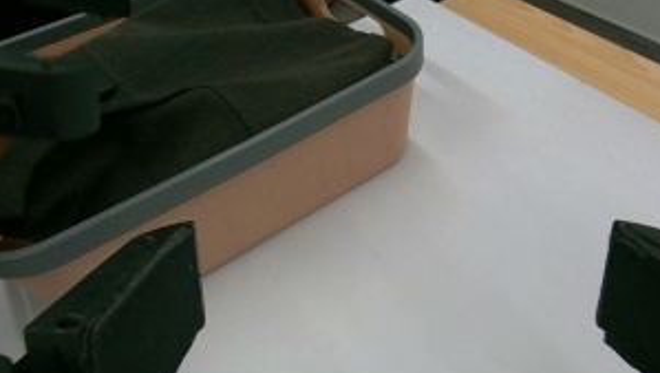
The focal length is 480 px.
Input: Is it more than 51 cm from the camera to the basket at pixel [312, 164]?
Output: No.
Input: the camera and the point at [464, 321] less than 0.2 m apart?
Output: No.
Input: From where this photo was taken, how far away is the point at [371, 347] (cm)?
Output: 25.2 cm.
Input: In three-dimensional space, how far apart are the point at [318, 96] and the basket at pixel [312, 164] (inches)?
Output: 1.6 in.
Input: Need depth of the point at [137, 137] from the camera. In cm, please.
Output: 24.2 cm.
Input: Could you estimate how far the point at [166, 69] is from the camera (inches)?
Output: 12.6 in.
